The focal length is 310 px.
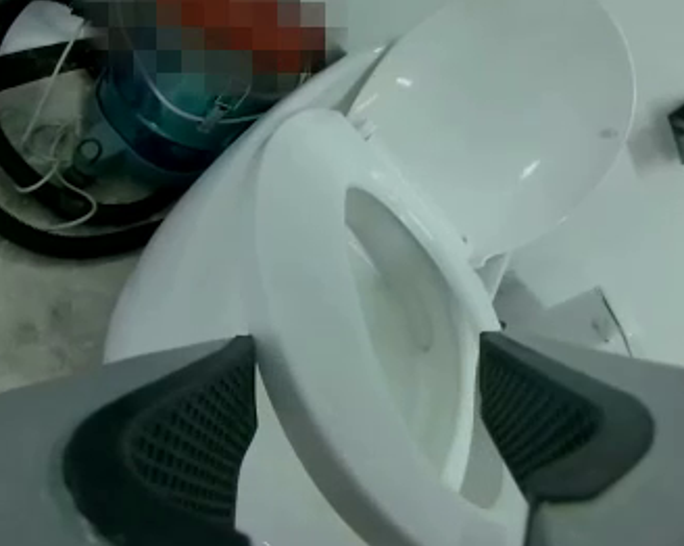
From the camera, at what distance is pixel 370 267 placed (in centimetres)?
46.2

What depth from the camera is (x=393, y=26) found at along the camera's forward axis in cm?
57.7

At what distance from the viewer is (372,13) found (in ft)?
1.866

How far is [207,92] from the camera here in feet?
1.335

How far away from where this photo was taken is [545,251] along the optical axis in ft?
2.892

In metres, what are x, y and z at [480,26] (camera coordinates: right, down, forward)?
(0.176, -0.307, 0.294)

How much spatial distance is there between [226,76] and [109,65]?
242 millimetres

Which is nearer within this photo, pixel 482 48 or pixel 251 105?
pixel 482 48

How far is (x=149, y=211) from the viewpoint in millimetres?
587

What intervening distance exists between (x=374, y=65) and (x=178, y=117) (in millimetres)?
327

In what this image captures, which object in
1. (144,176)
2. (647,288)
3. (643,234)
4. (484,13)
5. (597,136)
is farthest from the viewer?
(647,288)

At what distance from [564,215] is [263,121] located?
0.460 m

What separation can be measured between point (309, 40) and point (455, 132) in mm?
302

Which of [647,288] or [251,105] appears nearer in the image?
[251,105]

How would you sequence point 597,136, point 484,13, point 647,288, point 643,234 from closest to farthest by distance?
point 484,13, point 597,136, point 643,234, point 647,288

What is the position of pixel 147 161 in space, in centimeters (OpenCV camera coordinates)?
(-36.8, -18.8, 51.8)

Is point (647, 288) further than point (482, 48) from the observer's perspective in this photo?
Yes

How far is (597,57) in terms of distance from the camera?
292 mm

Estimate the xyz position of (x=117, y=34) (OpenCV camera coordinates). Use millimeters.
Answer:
(-359, -334, 340)

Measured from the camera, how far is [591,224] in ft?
2.557

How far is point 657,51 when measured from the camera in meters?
0.415

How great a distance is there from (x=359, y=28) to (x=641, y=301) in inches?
53.15

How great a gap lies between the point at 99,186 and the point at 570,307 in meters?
1.129
